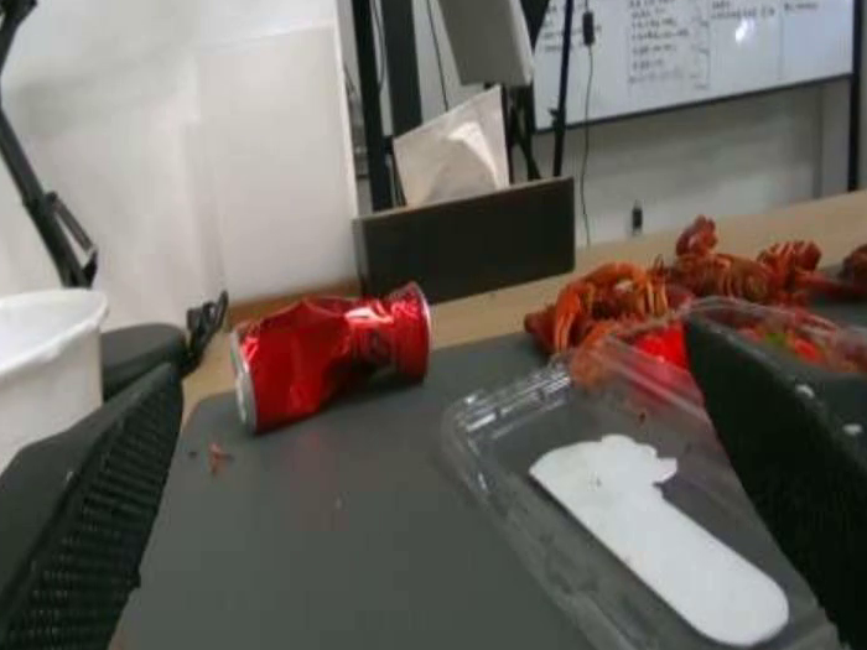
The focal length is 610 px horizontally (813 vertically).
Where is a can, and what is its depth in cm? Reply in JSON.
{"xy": [328, 349], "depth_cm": 41.1}
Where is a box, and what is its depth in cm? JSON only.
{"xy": [640, 528], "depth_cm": 25.3}
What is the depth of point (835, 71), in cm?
261.5
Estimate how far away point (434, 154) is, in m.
0.63
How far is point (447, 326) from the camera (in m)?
0.56
